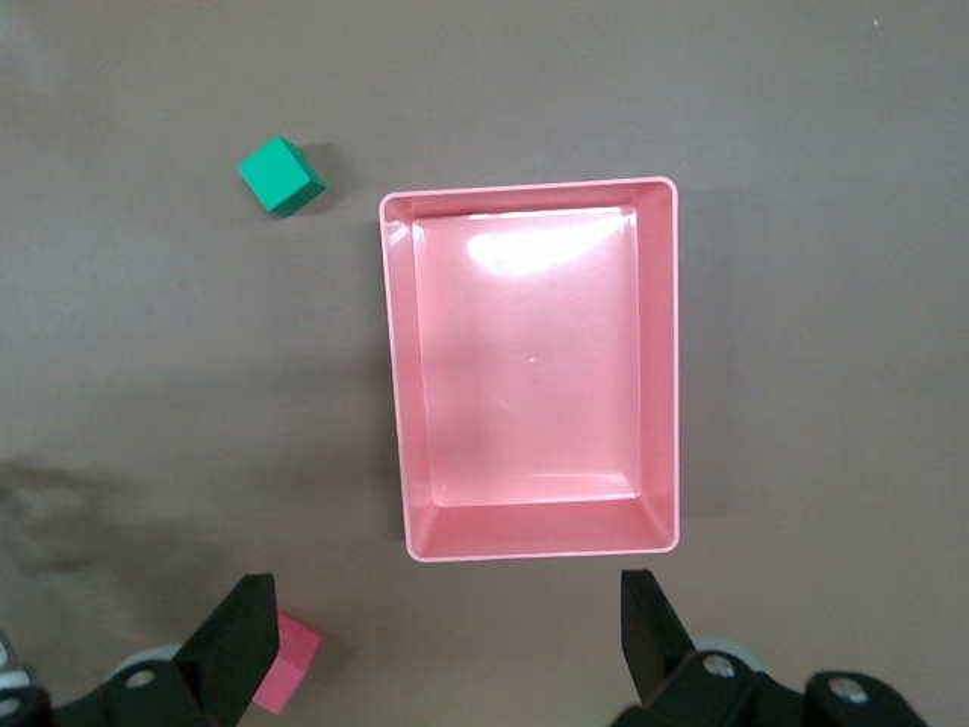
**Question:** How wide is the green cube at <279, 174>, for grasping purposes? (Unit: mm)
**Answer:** 55

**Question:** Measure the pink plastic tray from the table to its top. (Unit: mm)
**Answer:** 87

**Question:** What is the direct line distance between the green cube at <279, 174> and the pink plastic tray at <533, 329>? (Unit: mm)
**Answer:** 276

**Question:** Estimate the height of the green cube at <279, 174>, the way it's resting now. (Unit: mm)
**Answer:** 49

